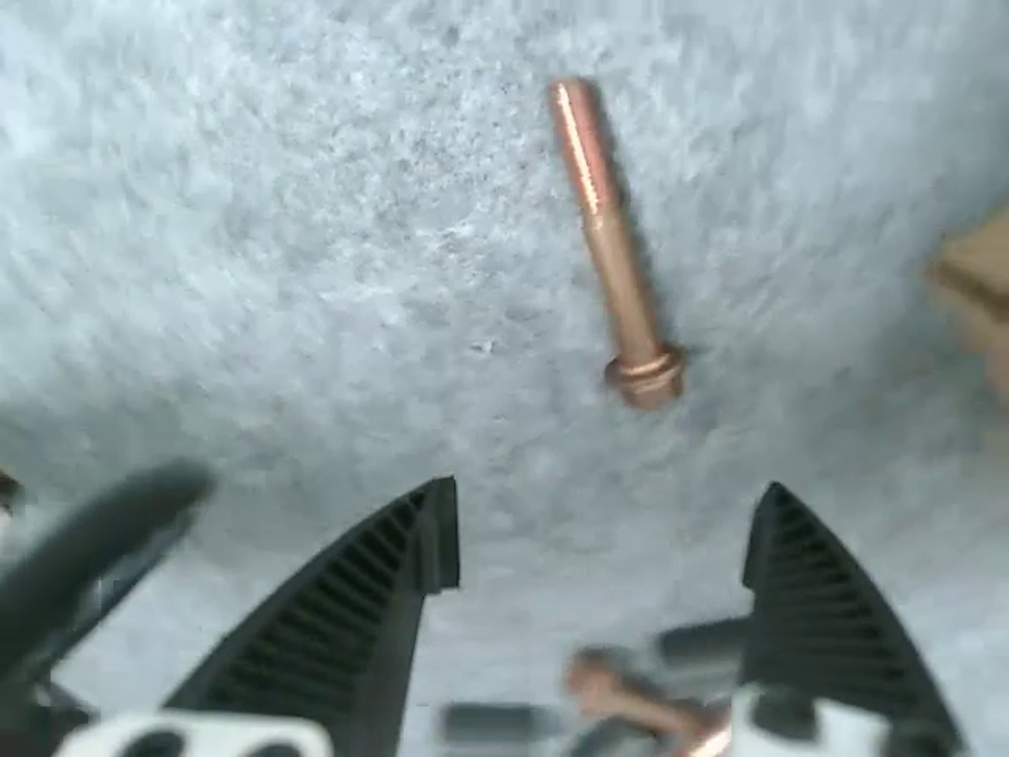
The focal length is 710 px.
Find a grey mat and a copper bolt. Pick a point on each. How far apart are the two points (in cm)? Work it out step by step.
Grey mat: at (237, 188), depth ≈ 16.4 cm
Copper bolt: at (614, 237), depth ≈ 16.0 cm
Difference across the image ≈ 8.7 cm
Depth difference = 16.4 − 16.0 = 0.4 cm
Straight-line distance = √(difference across the image² + depth difference²) = √(8.7² + 0.4²) = 8.7 cm
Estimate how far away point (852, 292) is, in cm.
16.7
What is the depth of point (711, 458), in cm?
18.9
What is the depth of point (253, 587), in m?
0.220
